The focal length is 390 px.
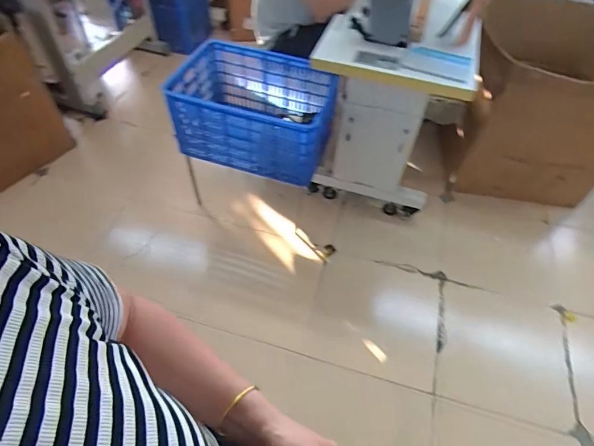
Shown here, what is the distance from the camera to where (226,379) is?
1.361 feet

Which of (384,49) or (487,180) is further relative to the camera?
(487,180)

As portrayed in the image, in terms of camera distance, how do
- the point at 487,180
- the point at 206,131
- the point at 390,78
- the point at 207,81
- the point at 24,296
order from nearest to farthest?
the point at 24,296 → the point at 390,78 → the point at 206,131 → the point at 207,81 → the point at 487,180

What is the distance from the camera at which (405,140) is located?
1555mm

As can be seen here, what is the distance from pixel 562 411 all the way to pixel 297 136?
1301 millimetres

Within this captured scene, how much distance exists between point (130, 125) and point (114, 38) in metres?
0.71

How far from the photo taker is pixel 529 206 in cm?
190.0

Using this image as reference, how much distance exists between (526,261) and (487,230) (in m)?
0.36

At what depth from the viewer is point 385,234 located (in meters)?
1.98

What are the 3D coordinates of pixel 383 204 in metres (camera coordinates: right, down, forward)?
(0.425, -0.091, 1.892)

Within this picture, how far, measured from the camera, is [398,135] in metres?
1.54

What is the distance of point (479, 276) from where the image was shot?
219.0 cm

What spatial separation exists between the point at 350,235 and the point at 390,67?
1.00m

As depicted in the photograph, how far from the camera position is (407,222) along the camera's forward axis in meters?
1.90

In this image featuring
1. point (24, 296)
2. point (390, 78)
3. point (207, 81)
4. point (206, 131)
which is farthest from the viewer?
point (207, 81)

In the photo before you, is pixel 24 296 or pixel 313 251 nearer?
pixel 24 296

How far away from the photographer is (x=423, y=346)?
4.847 feet

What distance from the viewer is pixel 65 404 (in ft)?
0.69

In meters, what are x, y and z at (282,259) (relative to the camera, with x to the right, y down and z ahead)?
(-0.064, 0.162, 1.705)

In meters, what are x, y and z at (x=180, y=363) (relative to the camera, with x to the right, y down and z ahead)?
(-0.126, 0.152, 0.418)

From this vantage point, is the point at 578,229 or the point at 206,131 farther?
the point at 578,229

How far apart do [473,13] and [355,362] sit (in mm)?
1246

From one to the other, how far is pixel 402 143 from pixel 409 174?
1.660 ft
